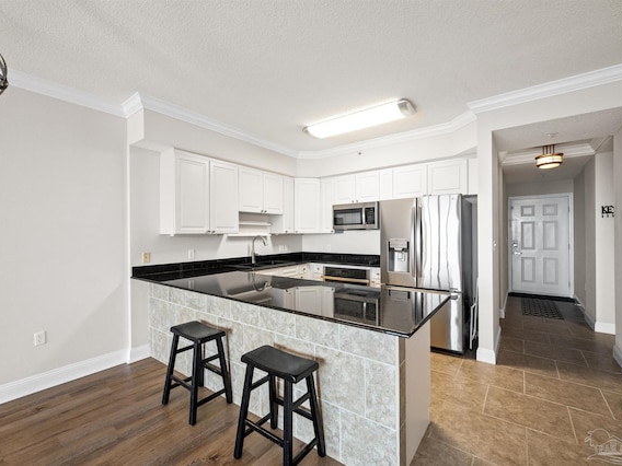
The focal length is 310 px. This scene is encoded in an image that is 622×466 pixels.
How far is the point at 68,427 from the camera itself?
6.89 feet

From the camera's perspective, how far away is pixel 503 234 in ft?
18.5

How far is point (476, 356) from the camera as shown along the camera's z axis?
335 centimetres

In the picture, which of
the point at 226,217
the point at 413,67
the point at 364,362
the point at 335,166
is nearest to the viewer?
the point at 364,362

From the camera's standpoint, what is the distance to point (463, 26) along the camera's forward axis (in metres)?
2.06

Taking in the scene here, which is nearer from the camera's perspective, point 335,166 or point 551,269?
point 335,166

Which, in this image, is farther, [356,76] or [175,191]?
[175,191]

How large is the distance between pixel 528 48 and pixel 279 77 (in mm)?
1893

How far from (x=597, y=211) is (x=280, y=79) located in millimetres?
4556

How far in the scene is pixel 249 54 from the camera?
2.29 m

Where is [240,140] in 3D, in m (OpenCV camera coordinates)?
(-0.95, -1.24, 4.04)

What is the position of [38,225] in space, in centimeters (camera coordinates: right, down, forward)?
(-243, -6, 260)

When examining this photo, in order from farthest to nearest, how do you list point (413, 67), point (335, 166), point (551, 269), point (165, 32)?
point (551, 269) → point (335, 166) → point (413, 67) → point (165, 32)

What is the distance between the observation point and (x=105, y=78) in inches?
102

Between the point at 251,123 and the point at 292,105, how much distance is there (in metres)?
0.73

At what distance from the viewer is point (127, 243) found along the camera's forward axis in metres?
3.20

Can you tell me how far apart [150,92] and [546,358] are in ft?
16.2

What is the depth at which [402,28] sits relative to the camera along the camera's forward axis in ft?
6.78

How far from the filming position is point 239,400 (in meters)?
2.37

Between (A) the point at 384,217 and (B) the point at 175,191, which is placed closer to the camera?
(B) the point at 175,191

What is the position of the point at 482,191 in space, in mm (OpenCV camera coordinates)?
(1787, -431, 3299)

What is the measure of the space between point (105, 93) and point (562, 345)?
5.79 metres

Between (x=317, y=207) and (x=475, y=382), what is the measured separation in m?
3.18
